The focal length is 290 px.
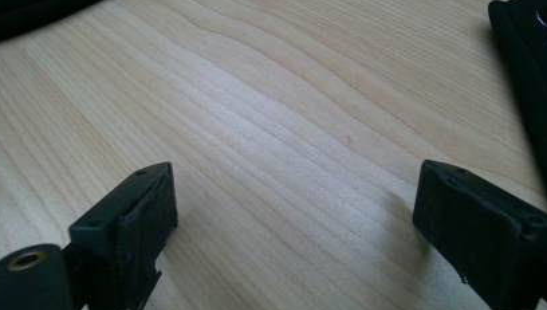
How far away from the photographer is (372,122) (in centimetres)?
12.2

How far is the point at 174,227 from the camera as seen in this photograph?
0.320 ft

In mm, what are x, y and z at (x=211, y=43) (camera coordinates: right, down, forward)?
(-31, -55, 143)

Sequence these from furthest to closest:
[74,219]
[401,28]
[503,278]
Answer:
1. [401,28]
2. [74,219]
3. [503,278]

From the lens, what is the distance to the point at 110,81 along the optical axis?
0.428 feet

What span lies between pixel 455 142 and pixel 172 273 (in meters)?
0.12

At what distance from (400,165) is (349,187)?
0.02 metres

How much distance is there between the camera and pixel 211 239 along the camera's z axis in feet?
0.32

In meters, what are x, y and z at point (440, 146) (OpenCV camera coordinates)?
(0.066, -0.003, 0.116)

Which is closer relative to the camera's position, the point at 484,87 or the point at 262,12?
the point at 484,87

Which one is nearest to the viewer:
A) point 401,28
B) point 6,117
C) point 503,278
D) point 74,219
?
point 503,278

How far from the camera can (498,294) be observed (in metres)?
0.06

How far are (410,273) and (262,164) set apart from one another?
62 mm

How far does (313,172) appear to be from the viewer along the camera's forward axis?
11.0cm

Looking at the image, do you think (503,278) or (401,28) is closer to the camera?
(503,278)

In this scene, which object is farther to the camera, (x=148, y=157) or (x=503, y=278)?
(x=148, y=157)

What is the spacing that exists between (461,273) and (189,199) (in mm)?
85

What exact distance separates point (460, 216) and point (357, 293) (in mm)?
39

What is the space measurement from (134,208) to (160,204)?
13mm

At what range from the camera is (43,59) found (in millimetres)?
136

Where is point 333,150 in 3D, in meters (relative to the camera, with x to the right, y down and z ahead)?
(0.023, -0.002, 0.115)

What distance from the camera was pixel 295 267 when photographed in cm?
9.4

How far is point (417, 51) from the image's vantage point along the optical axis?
142mm
